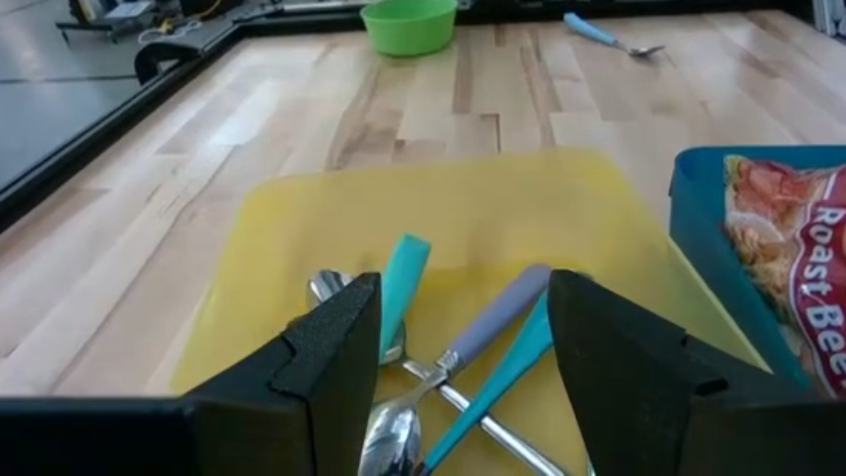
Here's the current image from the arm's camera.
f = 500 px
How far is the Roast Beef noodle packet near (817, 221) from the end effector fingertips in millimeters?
150 mm
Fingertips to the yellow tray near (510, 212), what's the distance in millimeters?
163 mm
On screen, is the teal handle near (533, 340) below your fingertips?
Yes
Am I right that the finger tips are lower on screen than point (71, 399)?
No
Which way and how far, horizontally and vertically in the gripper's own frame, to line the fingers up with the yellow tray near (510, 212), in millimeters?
Right: 37 mm, down: 40 mm
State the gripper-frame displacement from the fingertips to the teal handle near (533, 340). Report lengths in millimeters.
Right: 41 mm, down: 81 mm, forward: 97 mm
